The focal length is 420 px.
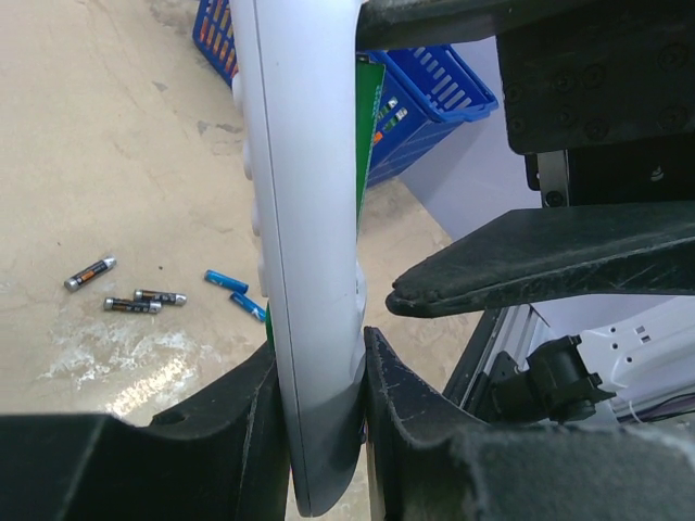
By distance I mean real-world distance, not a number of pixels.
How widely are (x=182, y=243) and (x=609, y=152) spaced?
0.379 meters

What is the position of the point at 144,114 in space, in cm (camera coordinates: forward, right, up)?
(48.1, -24.0, 17.1)

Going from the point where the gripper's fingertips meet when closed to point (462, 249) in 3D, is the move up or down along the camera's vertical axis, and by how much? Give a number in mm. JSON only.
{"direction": "up", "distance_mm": 28}

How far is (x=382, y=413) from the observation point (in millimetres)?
77

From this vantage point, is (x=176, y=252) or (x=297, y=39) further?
(x=176, y=252)

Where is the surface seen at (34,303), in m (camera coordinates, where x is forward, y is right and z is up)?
(0.310, -0.237, -0.029)

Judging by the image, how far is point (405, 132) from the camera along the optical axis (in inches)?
19.20

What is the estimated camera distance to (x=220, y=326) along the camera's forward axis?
1.296ft

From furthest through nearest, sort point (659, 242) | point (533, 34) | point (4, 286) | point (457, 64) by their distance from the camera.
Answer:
point (457, 64) → point (4, 286) → point (533, 34) → point (659, 242)

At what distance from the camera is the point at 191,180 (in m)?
0.471

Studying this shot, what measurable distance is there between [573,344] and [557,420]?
94 mm

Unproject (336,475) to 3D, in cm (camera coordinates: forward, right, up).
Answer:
(10.6, -0.5, -5.3)

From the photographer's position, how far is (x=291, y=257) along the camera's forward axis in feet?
0.257

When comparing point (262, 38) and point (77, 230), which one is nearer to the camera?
point (262, 38)

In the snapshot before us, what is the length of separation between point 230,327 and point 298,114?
0.361 m

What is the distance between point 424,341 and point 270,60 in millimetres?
531

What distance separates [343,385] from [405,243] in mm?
585

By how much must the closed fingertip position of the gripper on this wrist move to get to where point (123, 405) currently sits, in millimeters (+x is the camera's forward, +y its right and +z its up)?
(162, -163, -80)

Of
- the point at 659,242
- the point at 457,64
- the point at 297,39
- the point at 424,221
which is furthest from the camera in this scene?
the point at 424,221

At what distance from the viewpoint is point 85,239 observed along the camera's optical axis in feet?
1.182

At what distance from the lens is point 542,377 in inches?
19.80

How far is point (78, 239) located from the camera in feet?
1.171

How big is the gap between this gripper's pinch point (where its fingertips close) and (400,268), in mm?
484

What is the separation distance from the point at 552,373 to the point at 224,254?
39.6 centimetres

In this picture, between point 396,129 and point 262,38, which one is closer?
point 262,38

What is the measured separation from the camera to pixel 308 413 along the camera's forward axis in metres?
0.096

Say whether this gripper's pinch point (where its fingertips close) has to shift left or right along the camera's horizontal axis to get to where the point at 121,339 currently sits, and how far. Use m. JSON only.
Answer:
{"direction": "left", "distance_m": 0.178}
